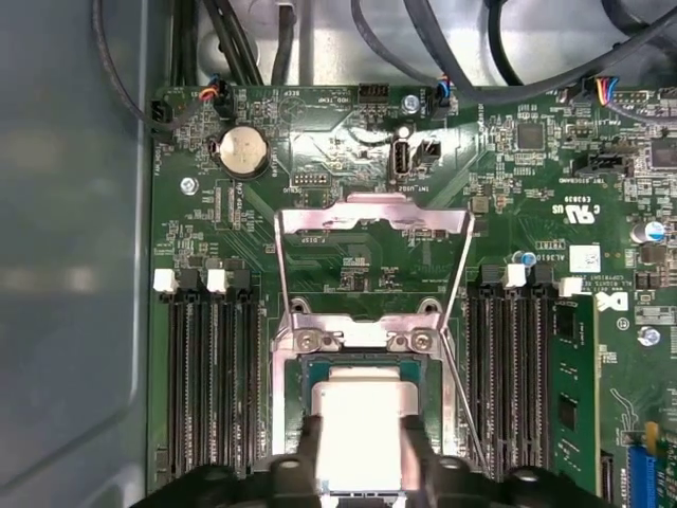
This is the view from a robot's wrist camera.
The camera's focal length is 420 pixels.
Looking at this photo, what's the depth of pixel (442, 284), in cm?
17.7 centimetres
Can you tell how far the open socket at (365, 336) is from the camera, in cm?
17.0 centimetres
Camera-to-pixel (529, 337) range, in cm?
17.2 centimetres
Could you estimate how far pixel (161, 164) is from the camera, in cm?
17.9 centimetres
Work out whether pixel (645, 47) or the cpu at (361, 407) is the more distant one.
Pixel (645, 47)
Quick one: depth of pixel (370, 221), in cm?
17.8 centimetres
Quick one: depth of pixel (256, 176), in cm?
17.8 centimetres
